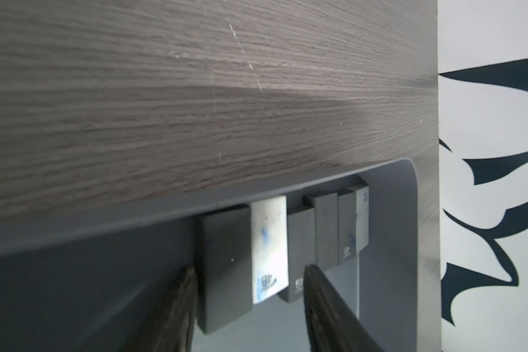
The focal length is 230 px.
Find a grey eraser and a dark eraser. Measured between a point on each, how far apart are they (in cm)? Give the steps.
Grey eraser: at (324, 202), depth ≈ 14.1 cm
Dark eraser: at (300, 216), depth ≈ 12.6 cm
Offset in the image plane ≈ 1.8 cm
Depth offset = 14.1 - 12.6 = 1.5 cm
Total distance = sqrt(offset in the image plane^2 + depth offset^2) = sqrt(1.8^2 + 1.5^2) = 2.3 cm
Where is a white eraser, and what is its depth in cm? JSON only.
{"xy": [268, 211], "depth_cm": 11.0}
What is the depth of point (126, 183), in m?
0.08
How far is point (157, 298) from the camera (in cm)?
8.9
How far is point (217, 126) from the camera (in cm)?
10.6
